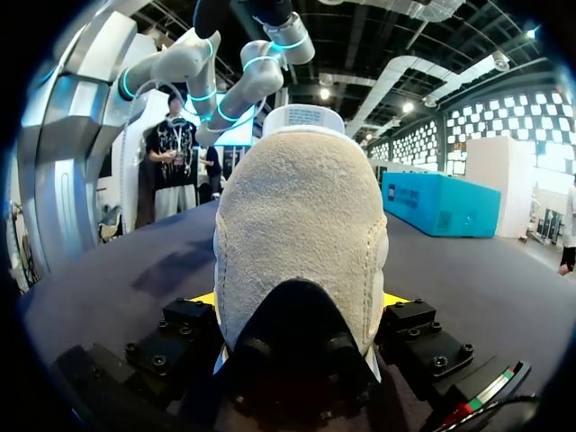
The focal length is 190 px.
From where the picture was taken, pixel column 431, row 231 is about 14.0in away.
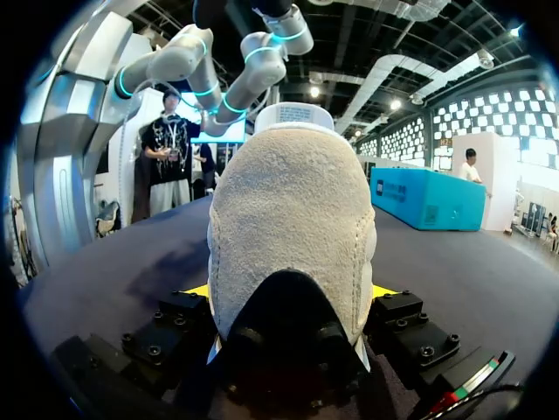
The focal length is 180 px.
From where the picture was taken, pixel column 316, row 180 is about 2.5in away.
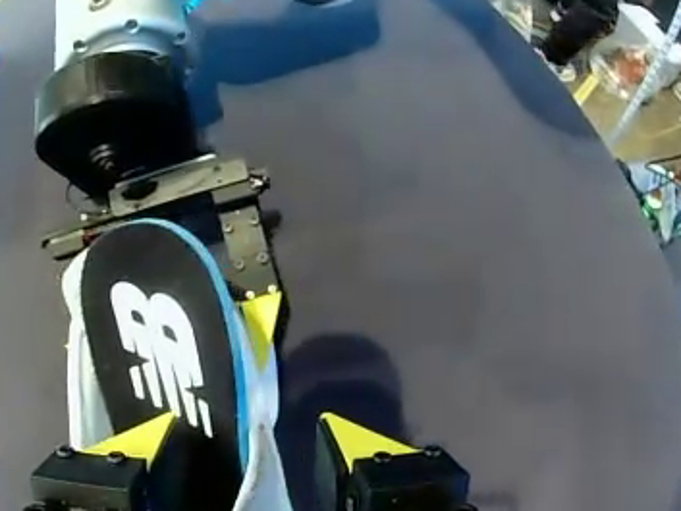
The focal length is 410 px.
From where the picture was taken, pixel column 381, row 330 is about 9.4in away.
